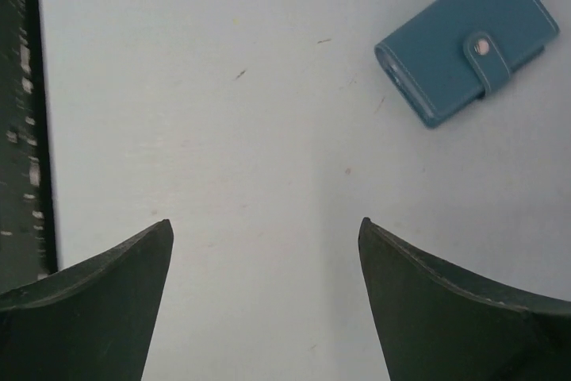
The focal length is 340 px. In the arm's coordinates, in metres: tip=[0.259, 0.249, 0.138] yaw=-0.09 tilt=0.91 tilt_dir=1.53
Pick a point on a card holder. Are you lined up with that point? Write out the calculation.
Card holder: at (450, 57)
Spot straight below the gripper: (276, 214)
Gap right in the image: about 0.125 m
Gap up in the image: about 0.113 m
Image right, in the arm's axes = (cos(yaw), sin(yaw)) = (cos(-0.09), sin(-0.09)) = (0.996, -0.090)
Image up, in the arm's axes = (-sin(yaw), cos(yaw)) = (0.090, 0.996)
Move = gap right * image right + gap up * image up = 0.125 * (0.996, -0.090) + 0.113 * (0.090, 0.996) = (0.135, 0.101) m
Target = tip + move = (0.259, 0.249) + (0.135, 0.101) = (0.394, 0.350) m
Length of the move = sqrt(0.135^2 + 0.101^2) = 0.169 m
Lined up (within 0.02 m)? 0.169 >= 0.02, so no
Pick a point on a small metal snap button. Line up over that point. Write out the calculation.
Small metal snap button: at (483, 44)
Spot straight below the gripper: (276, 214)
Gap right in the image: about 0.146 m
Gap up in the image: about 0.121 m
Image right, in the arm's axes = (cos(yaw), sin(yaw)) = (cos(-0.09), sin(-0.09)) = (0.996, -0.090)
Image up, in the arm's axes = (-sin(yaw), cos(yaw)) = (0.090, 0.996)
Move = gap right * image right + gap up * image up = 0.146 * (0.996, -0.090) + 0.121 * (0.090, 0.996) = (0.156, 0.107) m
Target = tip + move = (0.259, 0.249) + (0.156, 0.107) = (0.415, 0.356) m
Length of the move = sqrt(0.156^2 + 0.107^2) = 0.189 m
Lined up to begin with (within 0.02 m)? 0.189 >= 0.02, so no
